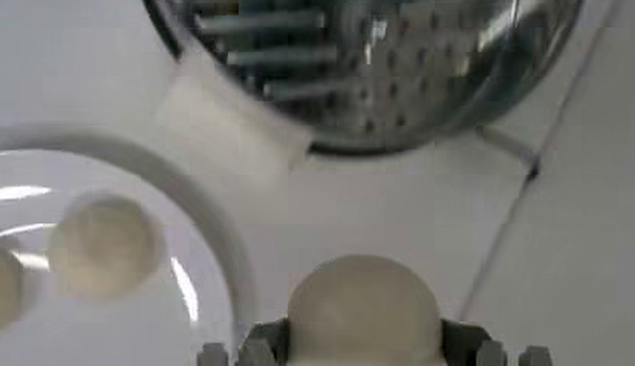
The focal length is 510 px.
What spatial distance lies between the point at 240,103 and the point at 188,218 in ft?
0.647

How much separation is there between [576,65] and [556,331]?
315 mm

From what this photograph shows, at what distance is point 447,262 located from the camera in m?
0.538

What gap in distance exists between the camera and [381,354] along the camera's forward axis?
0.223 m

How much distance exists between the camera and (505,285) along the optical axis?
552 mm

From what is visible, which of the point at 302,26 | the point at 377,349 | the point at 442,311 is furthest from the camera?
the point at 442,311

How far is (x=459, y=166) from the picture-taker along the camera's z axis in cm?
54.9

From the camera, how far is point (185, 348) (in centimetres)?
46.1

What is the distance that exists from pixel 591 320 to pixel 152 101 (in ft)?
1.778

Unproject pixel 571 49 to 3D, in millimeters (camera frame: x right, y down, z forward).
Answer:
(302, -158, 597)

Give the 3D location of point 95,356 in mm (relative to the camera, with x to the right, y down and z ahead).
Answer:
(-194, 152, 444)

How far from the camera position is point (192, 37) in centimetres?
29.2

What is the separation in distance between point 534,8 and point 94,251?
0.396m

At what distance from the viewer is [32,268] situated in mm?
435

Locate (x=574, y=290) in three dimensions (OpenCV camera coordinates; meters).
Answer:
(0.303, 0.126, 0.575)

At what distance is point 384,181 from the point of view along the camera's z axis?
0.525 metres

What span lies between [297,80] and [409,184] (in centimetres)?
22.4

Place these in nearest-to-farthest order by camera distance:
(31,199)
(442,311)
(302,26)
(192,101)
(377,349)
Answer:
(377,349) < (192,101) < (302,26) < (31,199) < (442,311)

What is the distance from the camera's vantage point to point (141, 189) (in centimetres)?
44.8

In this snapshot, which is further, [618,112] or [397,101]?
[618,112]

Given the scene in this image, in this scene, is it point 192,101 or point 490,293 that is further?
point 490,293

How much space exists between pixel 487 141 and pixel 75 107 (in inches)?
16.25

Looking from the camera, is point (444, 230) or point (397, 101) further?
point (444, 230)
